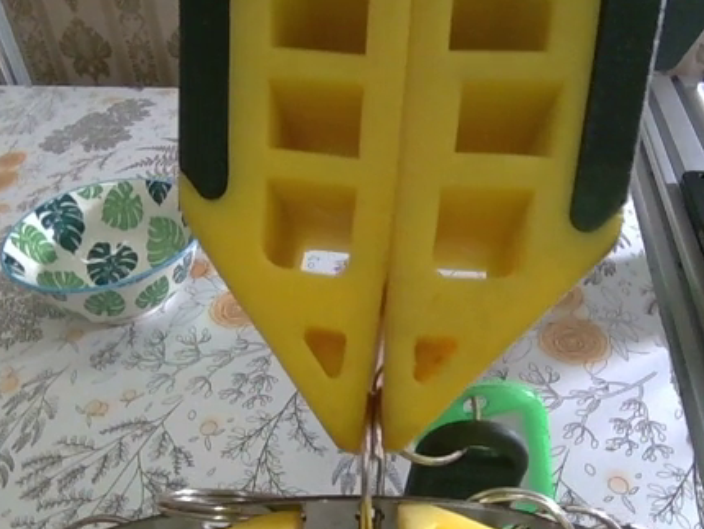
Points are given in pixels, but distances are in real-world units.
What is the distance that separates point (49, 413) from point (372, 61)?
13.18 inches

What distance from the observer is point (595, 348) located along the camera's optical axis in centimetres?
36.0

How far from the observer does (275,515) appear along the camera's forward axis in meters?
0.085

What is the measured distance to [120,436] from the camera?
32.6 centimetres

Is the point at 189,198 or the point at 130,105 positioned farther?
the point at 130,105

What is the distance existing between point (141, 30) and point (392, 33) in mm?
754

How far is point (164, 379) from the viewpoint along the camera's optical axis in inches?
14.08

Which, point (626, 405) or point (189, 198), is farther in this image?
point (626, 405)

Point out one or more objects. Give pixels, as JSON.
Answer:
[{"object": "green-headed key", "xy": [509, 411]}]

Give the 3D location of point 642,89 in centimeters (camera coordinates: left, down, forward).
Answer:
(-3.1, -1.9, 7.0)

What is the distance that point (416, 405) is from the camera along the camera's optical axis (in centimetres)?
7.6

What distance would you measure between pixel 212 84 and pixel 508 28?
3.5 centimetres

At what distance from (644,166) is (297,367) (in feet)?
1.694

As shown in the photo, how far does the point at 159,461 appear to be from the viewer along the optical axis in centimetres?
31.2

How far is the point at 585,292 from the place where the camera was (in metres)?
0.399

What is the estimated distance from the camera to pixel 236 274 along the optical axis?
0.076 metres

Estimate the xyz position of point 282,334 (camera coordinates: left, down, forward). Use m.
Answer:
(0.008, 0.009, 0.076)

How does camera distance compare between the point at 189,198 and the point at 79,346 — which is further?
the point at 79,346
